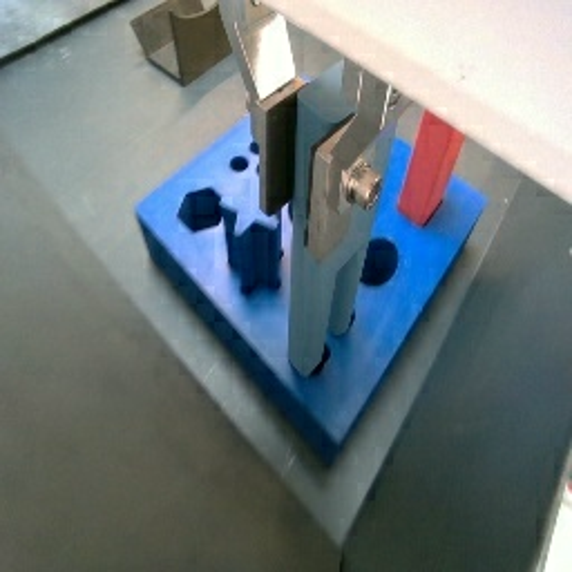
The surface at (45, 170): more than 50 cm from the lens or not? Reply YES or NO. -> NO
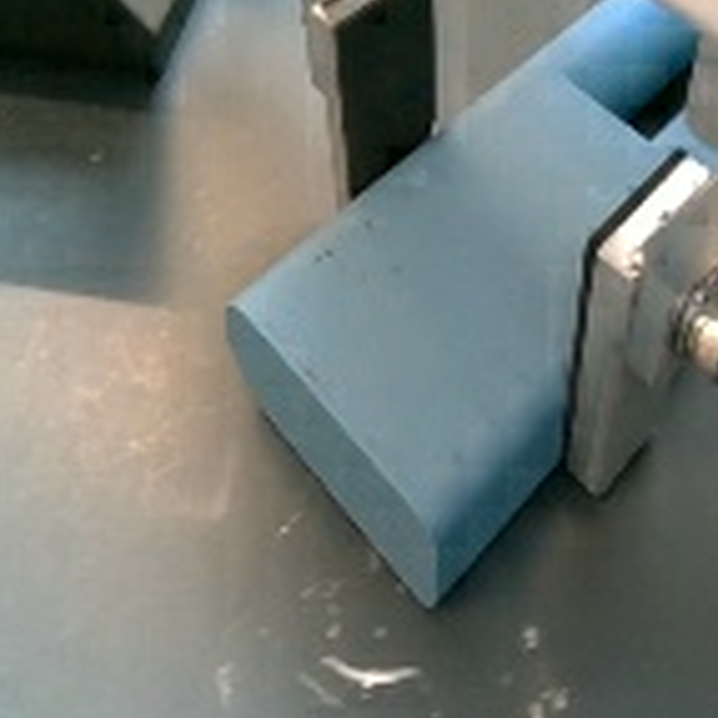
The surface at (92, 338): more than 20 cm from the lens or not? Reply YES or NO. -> NO
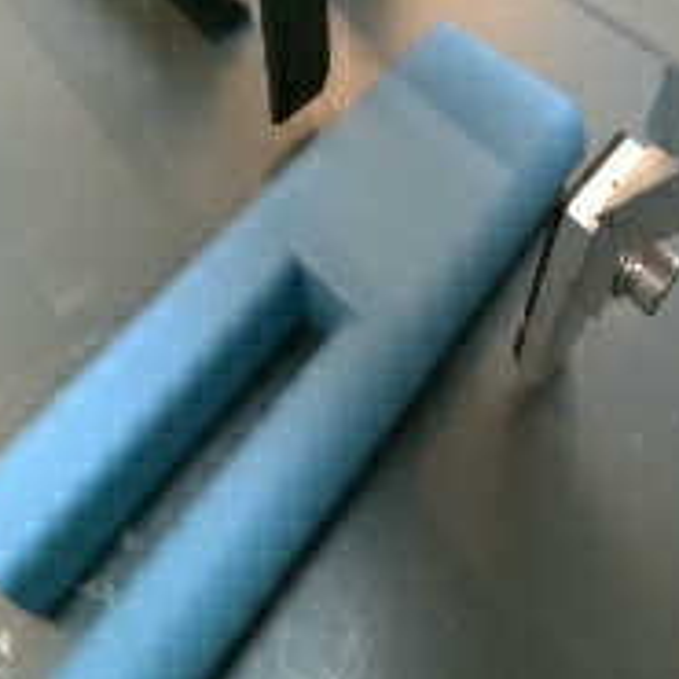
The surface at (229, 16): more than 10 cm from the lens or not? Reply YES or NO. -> YES
